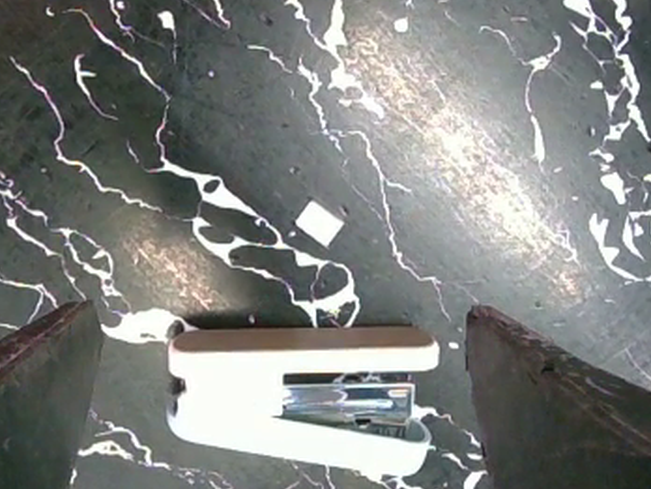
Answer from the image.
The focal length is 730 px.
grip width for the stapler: 5.1 cm
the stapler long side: 9.5 cm
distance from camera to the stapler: 28.3 cm
